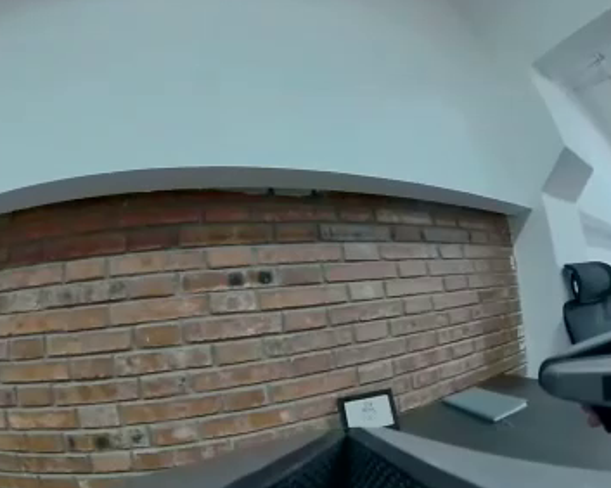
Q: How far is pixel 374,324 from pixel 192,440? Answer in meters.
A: 0.56
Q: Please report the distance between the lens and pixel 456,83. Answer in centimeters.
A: 90
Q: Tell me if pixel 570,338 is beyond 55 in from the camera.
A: No.
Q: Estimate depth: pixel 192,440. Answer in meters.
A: 0.49
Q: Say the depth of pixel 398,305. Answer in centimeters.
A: 73
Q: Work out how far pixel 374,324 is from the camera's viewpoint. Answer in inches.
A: 27
